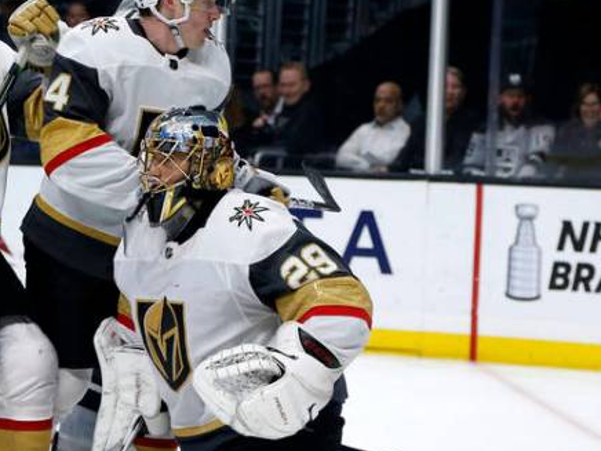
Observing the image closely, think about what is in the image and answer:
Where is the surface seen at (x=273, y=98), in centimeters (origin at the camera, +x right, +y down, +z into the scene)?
(-11, -53, 1566)

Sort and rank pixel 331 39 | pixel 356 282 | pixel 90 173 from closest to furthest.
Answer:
pixel 356 282 → pixel 90 173 → pixel 331 39

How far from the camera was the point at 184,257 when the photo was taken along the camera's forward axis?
6395 millimetres

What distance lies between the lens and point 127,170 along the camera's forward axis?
23.9ft

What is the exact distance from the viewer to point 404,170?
15.0 m

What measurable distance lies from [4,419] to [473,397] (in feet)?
17.7

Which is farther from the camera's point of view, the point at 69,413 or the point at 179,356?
the point at 69,413

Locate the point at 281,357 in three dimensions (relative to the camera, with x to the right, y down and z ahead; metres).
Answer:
(-0.03, 0.21, 5.98)

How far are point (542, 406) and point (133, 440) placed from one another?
5.29 meters

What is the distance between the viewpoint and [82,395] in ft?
24.6

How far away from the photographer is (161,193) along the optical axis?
21.1 feet

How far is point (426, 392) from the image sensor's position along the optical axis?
12525 mm

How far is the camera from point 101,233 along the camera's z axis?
7444 mm

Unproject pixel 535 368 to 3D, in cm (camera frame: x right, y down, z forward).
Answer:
(86, 53, 1388)

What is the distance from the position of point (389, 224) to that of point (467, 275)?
36cm

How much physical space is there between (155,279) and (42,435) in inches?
28.1

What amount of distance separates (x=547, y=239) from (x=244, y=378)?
793cm

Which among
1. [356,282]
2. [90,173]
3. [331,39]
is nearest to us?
[356,282]

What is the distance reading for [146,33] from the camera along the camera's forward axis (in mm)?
7481

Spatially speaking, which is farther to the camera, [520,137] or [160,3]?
[520,137]

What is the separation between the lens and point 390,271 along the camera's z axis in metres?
14.2

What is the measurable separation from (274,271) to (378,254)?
26.4ft

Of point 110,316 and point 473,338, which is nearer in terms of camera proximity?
point 110,316
